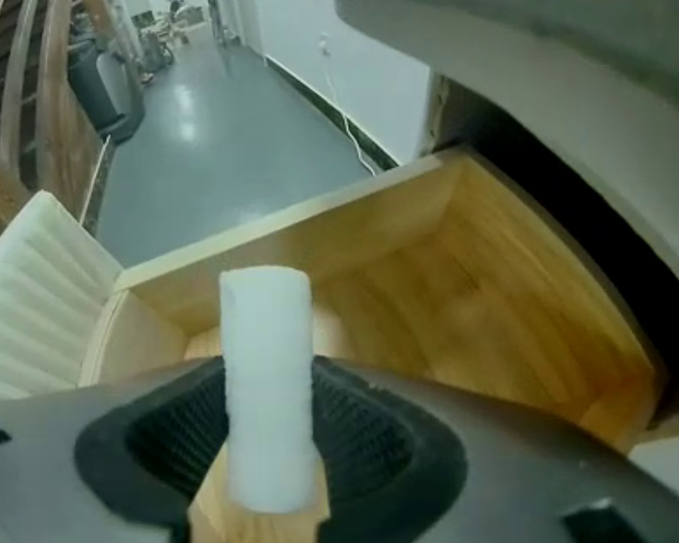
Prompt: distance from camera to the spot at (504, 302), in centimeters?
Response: 22.0 cm

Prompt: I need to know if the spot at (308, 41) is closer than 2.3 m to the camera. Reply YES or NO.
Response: YES

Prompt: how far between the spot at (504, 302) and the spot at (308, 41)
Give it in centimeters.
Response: 158.6 cm

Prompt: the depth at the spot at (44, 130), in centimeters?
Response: 53.2 cm

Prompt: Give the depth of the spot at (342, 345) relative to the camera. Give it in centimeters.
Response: 21.8 cm

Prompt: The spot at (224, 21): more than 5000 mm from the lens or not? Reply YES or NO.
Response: NO

